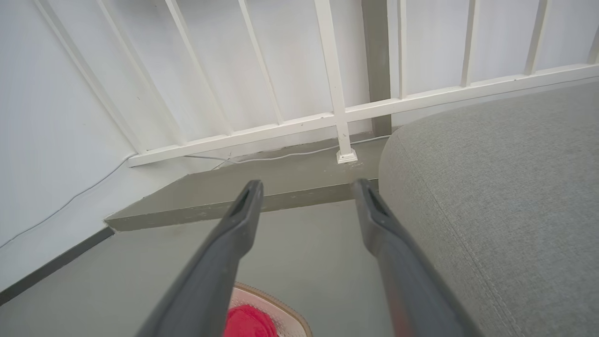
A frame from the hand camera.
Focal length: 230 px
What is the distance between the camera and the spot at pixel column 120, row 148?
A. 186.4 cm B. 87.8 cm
B.
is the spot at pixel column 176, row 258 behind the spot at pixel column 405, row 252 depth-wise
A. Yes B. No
A.
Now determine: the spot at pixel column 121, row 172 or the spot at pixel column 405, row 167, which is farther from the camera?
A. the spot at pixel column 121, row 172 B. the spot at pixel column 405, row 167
A.
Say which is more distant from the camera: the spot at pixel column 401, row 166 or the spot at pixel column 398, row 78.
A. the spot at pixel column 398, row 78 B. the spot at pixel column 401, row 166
A.
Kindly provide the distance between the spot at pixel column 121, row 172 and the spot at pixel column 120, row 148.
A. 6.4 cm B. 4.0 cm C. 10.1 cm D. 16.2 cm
C.
